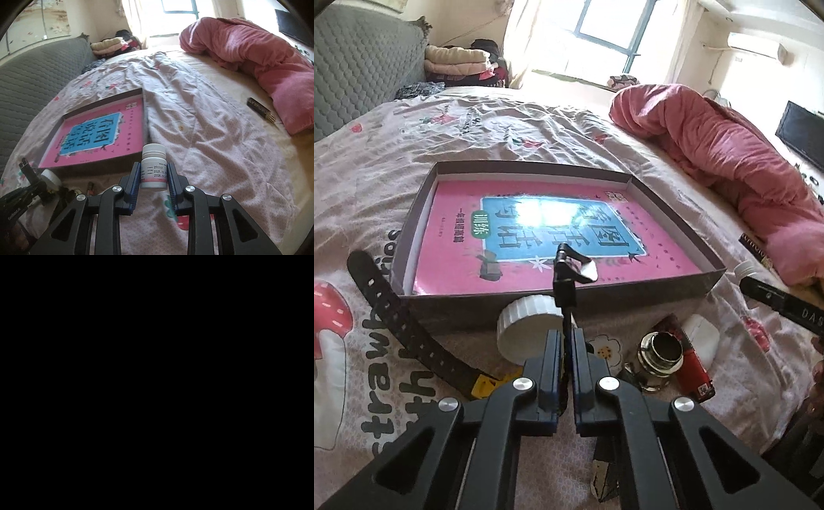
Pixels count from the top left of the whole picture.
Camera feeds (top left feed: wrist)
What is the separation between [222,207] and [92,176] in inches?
7.58

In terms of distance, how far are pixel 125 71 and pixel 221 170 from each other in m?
0.636

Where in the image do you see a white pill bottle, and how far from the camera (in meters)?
[153,167], 0.104 meters

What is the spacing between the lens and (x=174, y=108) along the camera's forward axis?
256 mm

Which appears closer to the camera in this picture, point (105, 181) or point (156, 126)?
point (105, 181)

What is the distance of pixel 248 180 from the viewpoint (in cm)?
11.8

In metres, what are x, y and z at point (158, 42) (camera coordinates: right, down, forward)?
(0.074, -2.075, 2.175)

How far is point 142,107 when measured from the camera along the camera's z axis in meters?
0.289

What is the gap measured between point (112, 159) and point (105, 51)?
1.933 m

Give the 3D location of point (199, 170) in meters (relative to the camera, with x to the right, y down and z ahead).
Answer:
(0.062, 0.050, 0.157)

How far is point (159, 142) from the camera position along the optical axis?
0.611 feet

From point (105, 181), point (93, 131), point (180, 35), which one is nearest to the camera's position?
point (105, 181)

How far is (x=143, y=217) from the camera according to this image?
12.6cm

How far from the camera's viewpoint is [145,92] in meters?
0.335

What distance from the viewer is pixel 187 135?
215mm

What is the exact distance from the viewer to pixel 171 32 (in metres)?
2.028

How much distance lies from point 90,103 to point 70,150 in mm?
162

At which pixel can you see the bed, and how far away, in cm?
(215,137), 18.7 cm

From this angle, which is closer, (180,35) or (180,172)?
(180,172)
